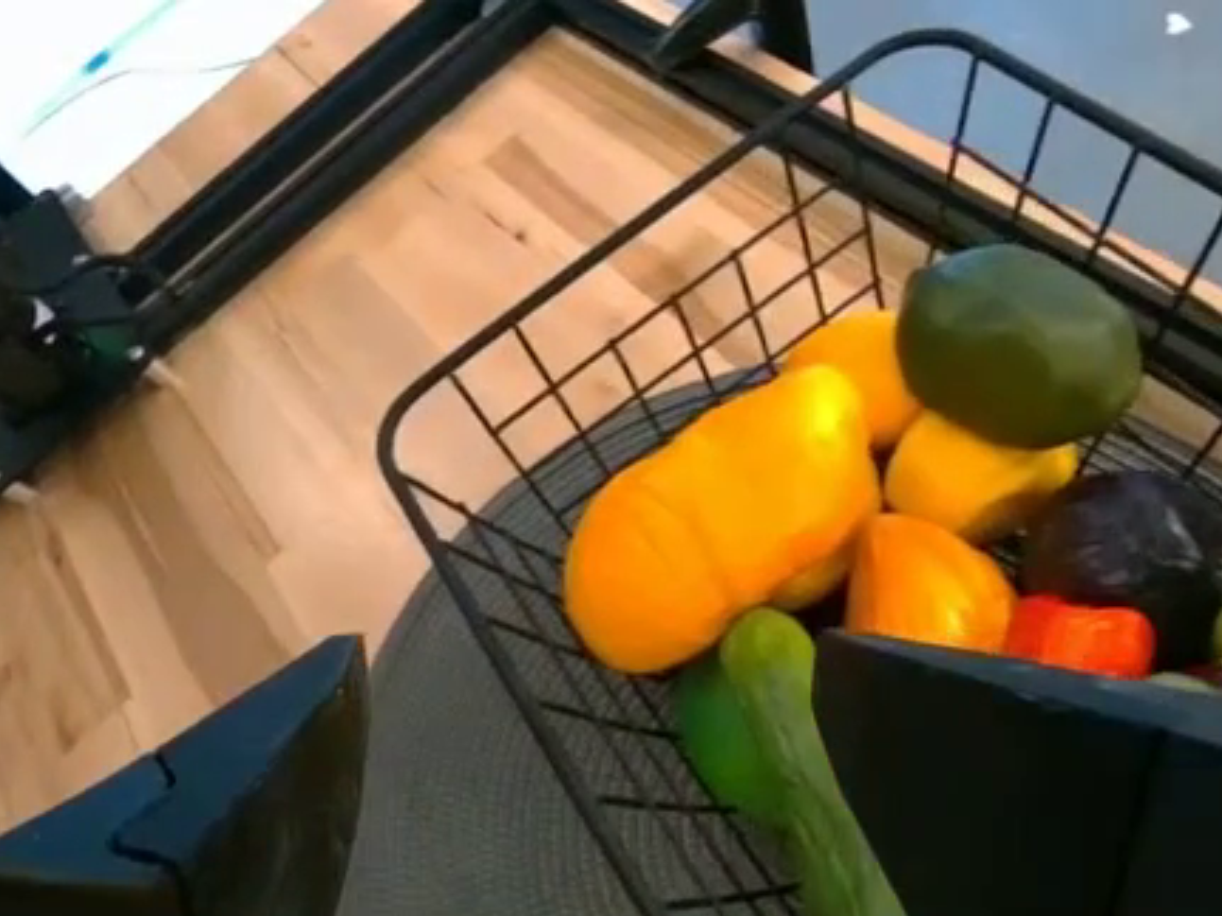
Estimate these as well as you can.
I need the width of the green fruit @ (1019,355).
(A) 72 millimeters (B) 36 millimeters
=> A
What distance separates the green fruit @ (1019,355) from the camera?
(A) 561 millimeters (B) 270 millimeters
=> B
